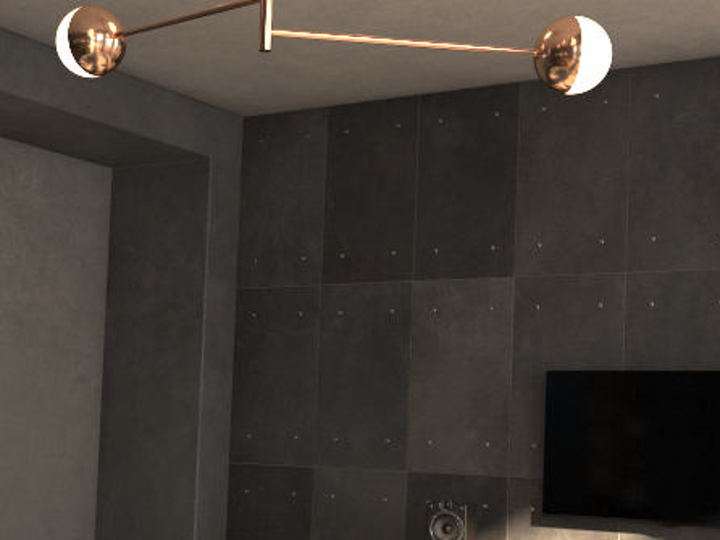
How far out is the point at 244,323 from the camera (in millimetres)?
8240

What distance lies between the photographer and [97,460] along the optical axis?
829cm

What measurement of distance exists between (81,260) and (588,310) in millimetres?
2956

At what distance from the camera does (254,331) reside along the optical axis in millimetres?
8204

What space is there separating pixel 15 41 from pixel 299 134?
6.37 ft

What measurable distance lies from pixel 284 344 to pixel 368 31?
2.09m

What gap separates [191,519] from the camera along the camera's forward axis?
7890 mm

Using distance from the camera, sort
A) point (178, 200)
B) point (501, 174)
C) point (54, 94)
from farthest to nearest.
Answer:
point (178, 200) → point (501, 174) → point (54, 94)

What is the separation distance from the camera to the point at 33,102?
273 inches

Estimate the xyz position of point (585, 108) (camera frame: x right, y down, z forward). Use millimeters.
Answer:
(1113, -799, 7338)

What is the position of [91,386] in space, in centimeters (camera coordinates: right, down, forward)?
(-158, 68, 828)

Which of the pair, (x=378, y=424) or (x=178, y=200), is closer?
(x=378, y=424)

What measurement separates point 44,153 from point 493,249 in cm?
259

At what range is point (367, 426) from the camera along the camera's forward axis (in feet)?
25.4

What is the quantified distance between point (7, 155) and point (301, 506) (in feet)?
8.33

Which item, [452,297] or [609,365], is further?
[452,297]

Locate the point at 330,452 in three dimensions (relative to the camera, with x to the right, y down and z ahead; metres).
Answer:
(-0.17, 1.01, 7.84)

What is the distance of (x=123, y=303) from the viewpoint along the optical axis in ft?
27.4

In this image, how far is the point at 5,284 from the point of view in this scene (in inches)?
303

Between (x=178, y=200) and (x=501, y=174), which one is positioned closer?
(x=501, y=174)

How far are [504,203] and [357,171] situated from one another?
92 cm

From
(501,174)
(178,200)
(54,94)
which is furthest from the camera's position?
(178,200)

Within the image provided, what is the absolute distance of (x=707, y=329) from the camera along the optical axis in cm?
687
